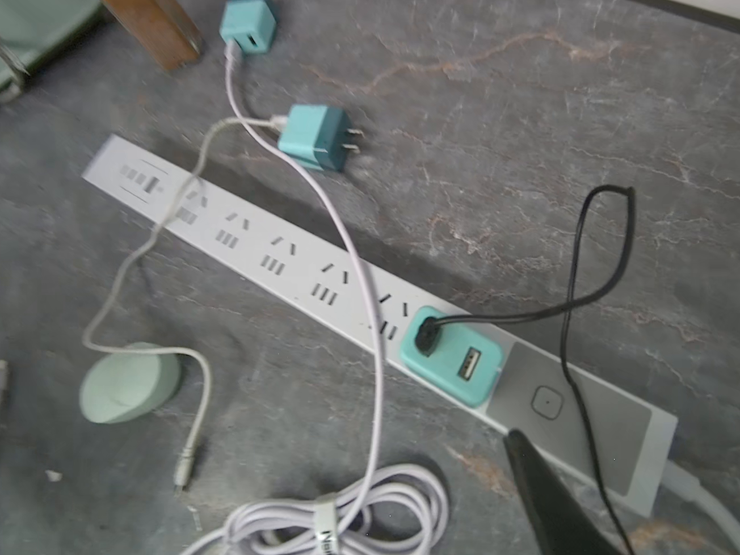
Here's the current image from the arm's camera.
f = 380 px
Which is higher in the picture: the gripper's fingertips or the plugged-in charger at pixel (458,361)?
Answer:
the plugged-in charger at pixel (458,361)
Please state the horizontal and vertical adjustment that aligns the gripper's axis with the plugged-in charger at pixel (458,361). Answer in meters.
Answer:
right: 0.03 meters, down: 0.03 meters
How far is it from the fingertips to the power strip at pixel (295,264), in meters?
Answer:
0.16 meters
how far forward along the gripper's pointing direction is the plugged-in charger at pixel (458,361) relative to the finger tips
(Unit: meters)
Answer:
0.07 meters
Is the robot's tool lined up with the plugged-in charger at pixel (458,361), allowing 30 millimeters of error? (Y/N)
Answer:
N
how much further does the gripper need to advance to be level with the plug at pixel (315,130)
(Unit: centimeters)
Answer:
18 centimeters
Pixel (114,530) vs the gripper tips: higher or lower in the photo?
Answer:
lower
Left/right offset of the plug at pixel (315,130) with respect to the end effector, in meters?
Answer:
left: 0.05 meters
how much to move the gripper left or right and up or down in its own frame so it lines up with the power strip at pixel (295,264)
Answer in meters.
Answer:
left: 0.06 meters, down: 0.02 meters
